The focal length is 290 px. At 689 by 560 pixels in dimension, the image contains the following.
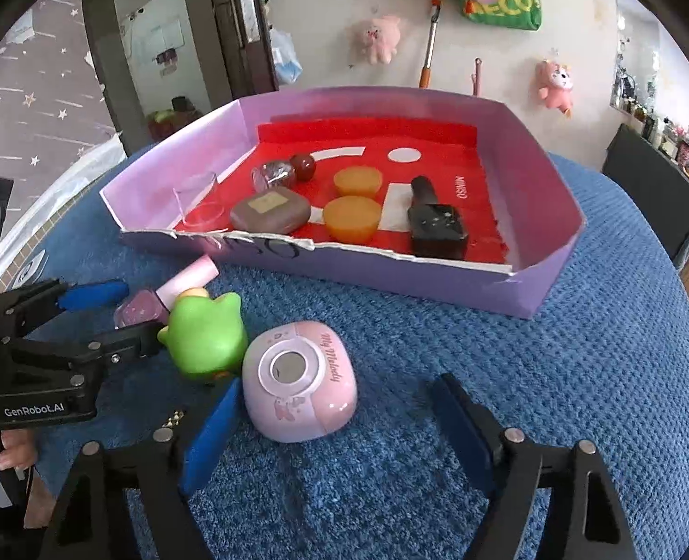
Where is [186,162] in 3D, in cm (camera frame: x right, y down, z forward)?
(-16.4, -12.7, 24.8)

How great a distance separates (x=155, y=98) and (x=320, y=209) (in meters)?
5.108

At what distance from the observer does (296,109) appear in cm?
29.1

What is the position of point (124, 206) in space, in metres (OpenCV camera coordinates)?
(-0.191, -0.070, 0.187)

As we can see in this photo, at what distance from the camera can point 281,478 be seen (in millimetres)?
93

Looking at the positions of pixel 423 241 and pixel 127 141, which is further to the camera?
pixel 127 141

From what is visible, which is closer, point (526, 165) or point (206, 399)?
point (206, 399)

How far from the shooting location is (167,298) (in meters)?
0.147

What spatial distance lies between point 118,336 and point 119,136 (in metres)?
0.851

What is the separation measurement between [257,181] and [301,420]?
0.193 meters

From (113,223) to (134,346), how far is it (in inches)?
10.09

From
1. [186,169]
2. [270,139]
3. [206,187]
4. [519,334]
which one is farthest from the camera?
[270,139]

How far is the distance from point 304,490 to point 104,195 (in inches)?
9.96

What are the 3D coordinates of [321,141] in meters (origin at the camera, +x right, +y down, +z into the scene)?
(-0.025, -0.161, 0.301)

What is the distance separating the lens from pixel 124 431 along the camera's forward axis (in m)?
0.104

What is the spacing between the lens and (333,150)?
28.3 centimetres

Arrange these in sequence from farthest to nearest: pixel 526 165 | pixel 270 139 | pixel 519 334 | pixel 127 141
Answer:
pixel 127 141 → pixel 270 139 → pixel 526 165 → pixel 519 334

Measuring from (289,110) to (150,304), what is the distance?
27.1 cm

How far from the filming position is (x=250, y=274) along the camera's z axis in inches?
6.80

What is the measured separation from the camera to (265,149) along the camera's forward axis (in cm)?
31.0

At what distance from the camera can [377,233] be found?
7.33 inches

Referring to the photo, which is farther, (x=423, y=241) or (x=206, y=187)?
(x=206, y=187)

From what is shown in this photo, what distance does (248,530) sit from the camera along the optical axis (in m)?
0.076
